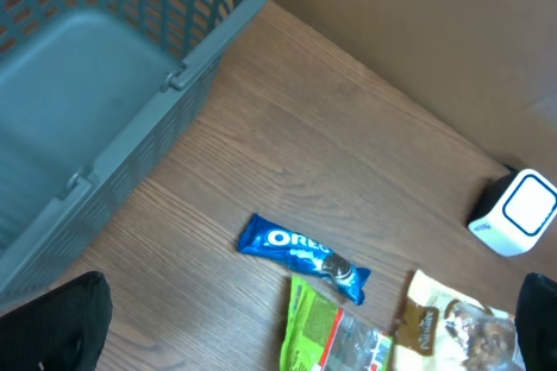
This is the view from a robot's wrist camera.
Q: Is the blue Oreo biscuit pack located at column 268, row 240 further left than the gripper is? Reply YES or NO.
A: YES
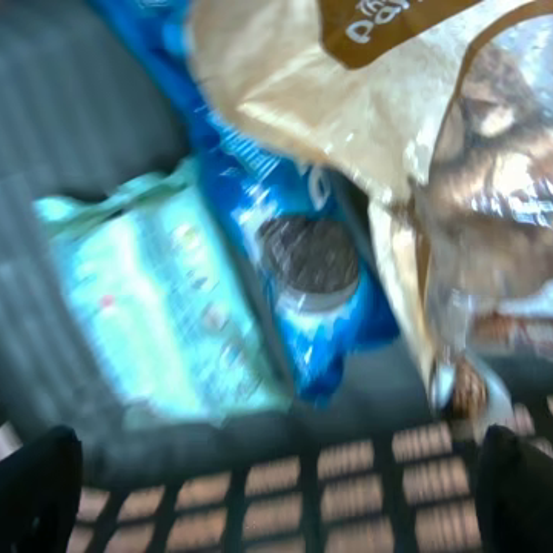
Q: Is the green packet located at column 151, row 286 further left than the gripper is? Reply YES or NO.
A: YES
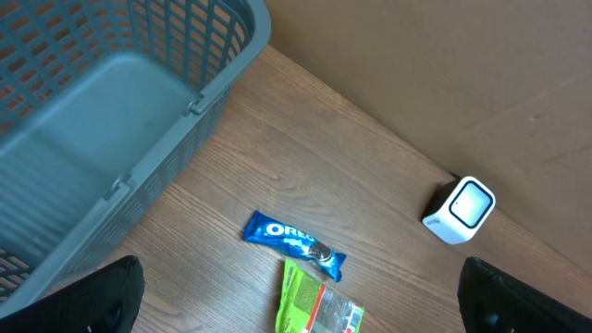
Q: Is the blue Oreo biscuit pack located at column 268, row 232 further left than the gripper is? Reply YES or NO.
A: YES
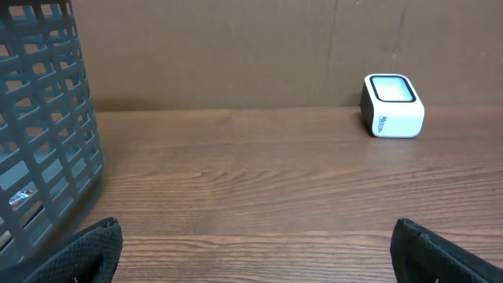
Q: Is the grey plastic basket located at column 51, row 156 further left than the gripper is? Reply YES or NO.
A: YES
